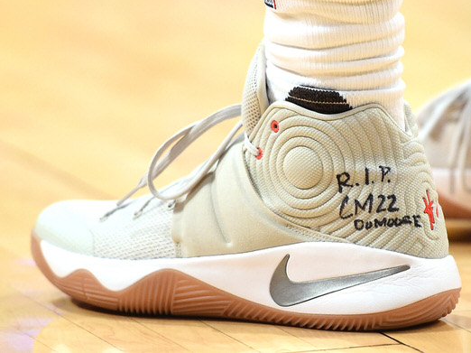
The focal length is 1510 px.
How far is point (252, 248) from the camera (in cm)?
110.7
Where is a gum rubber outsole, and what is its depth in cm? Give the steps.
Pixel: (222, 302)
Edges: (38, 266), (446, 313)
Apparent size = sqrt((446 - 38)^2 + (313 - 266)^2) = 411 px
Physical size ≈ 30.4 cm
Depth = focal length * physical size / apparent size = 1510 * 30.4 / 411 = 111.7 cm
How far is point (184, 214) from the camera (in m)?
1.14
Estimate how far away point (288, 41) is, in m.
1.10
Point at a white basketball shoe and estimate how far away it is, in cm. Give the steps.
Pixel: (270, 224)
Edges: (32, 246), (439, 209)
Apparent size = sqrt((439 - 32)^2 + (246 - 209)^2) = 409 px
Physical size ≈ 29.9 cm
Depth = focal length * physical size / apparent size = 1510 * 29.9 / 409 = 110.4 cm
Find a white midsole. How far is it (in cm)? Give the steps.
Pixel: (300, 269)
Edges: (48, 262), (459, 283)
Apparent size = sqrt((459 - 48)^2 + (283 - 262)^2) = 412 px
Physical size ≈ 29.9 cm
Depth = focal length * physical size / apparent size = 1510 * 29.9 / 412 = 109.6 cm
